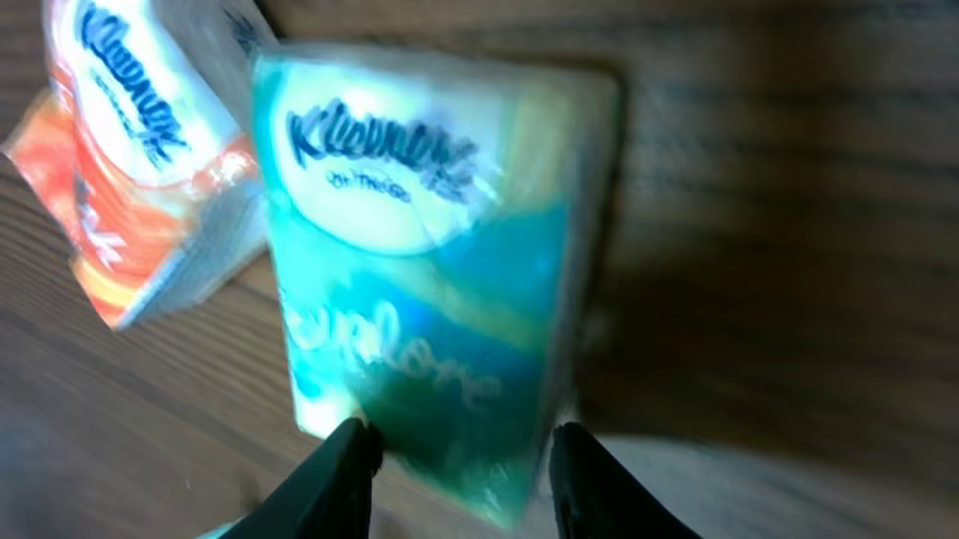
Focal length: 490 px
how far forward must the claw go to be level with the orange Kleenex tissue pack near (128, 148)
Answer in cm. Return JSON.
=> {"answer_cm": 1.5}
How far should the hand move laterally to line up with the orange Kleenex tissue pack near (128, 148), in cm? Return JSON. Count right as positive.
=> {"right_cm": -6.2}
